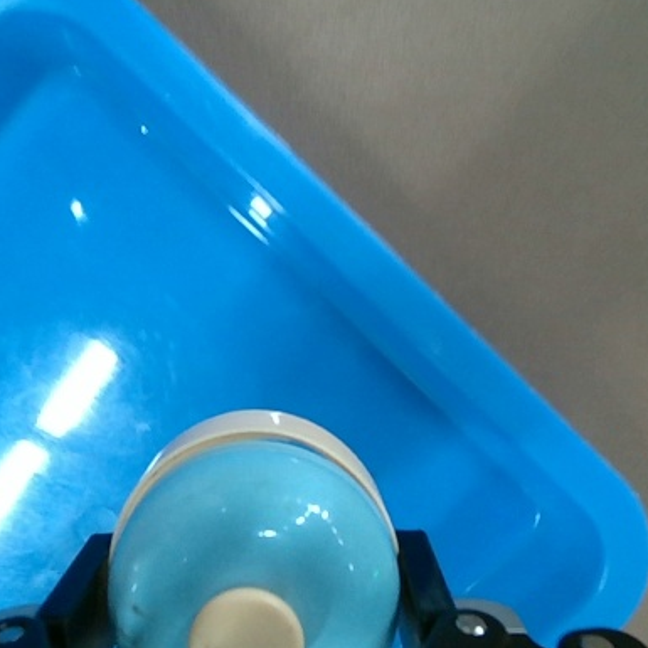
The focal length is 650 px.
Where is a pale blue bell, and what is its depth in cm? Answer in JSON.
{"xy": [254, 563], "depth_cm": 11.9}
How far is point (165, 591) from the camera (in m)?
0.121
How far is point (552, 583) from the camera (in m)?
0.211
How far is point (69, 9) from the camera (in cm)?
16.4
